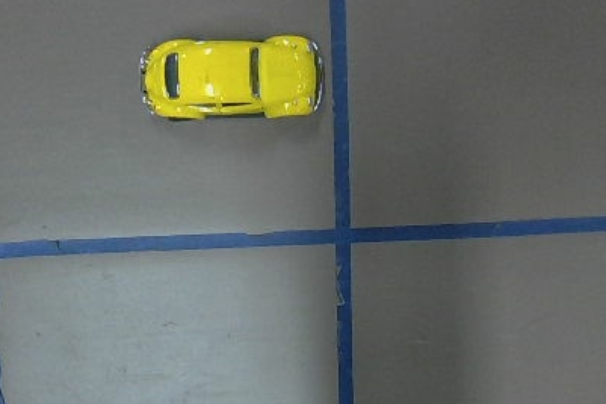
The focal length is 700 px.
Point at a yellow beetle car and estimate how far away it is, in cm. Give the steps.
Location: (192, 77)
Opposite edges: (141, 79), (322, 75)
Span in pixels = √((322 − 141)² + (79 − 75)²) = 181 px
Physical span ≈ 11.2 cm
Depth = focal length × physical span / span in pixels = 700 × 11.2 / 181 = 43.3 cm
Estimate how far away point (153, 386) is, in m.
0.485
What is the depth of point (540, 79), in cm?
44.8
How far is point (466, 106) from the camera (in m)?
0.452
